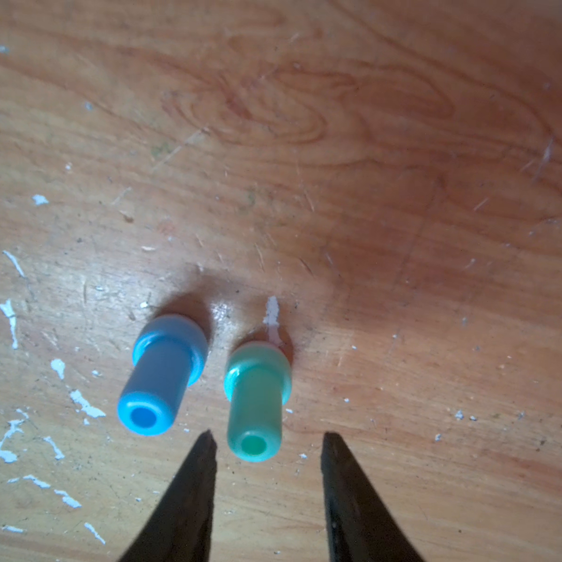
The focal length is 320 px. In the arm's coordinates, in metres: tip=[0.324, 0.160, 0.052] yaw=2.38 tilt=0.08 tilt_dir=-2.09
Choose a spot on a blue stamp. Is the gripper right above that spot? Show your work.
Blue stamp: pixel (165, 379)
Where the gripper would land: (272, 444)
Offset right in the picture: about -0.033 m
Offset up in the picture: about 0.018 m
Picture right, in the arm's axes = (cos(yaw), sin(yaw)) = (cos(2.38), sin(2.38)) = (-0.724, 0.690)
Picture up, in the arm's axes = (-sin(yaw), cos(yaw)) = (-0.690, -0.724)
Move = offset right * picture right + offset up * picture up = -0.033 * (-0.724, 0.690) + 0.018 * (-0.690, -0.724) = (0.011, -0.036) m
Goal = tip + move = (0.324, 0.160) + (0.011, -0.036) = (0.335, 0.124) m
Length of the move = sqrt(0.011^2 + (-0.036)^2) = 0.038 m
Lined up (within 0.02 m)? 0.038 >= 0.02, so no
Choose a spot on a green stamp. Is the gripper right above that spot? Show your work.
Green stamp: pixel (257, 403)
Where the gripper would land: (272, 444)
Offset right in the picture: about -0.005 m
Offset up in the picture: about 0.008 m
Picture right, in the arm's axes = (cos(yaw), sin(yaw)) = (cos(2.38), sin(2.38)) = (-0.724, 0.690)
Picture up, in the arm's axes = (-sin(yaw), cos(yaw)) = (-0.690, -0.724)
Move = offset right * picture right + offset up * picture up = -0.005 * (-0.724, 0.690) + 0.008 * (-0.690, -0.724) = (-0.002, -0.009) m
Goal = tip + move = (0.324, 0.160) + (-0.002, -0.009) = (0.322, 0.151) m
Length of the move = sqrt((-0.002)^2 + (-0.009)^2) = 0.009 m
Lined up (within 0.02 m)? 0.009 < 0.02, so yes
